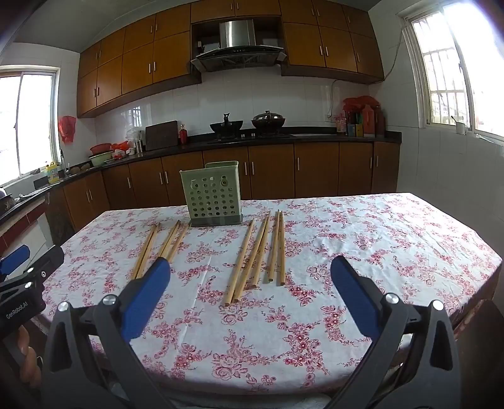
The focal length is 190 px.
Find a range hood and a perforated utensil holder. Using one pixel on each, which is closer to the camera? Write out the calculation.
Range hood: pixel (238, 51), depth ≈ 127.6 cm
Perforated utensil holder: pixel (212, 188), depth ≈ 41.7 cm
Depths: 41.7 < 127.6
Closer to the camera: perforated utensil holder
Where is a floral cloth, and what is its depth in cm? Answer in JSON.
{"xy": [289, 338], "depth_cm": 17.7}
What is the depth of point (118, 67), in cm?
128.2
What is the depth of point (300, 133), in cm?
194.2
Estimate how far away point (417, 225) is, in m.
0.352
